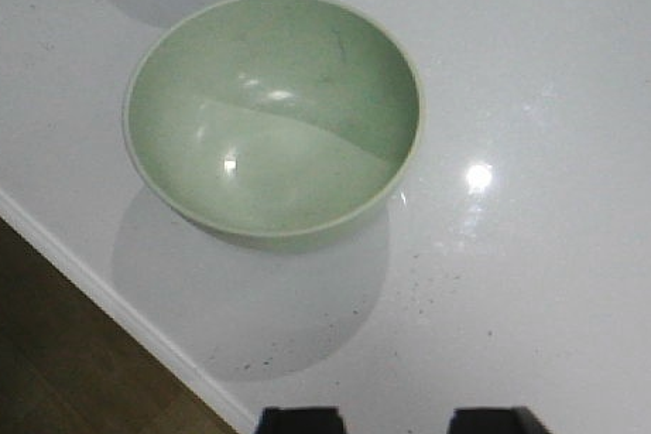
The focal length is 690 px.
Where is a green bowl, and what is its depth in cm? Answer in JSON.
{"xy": [274, 106], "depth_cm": 37.0}
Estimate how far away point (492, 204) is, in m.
0.365
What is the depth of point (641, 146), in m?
0.384
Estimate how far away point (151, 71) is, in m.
0.320
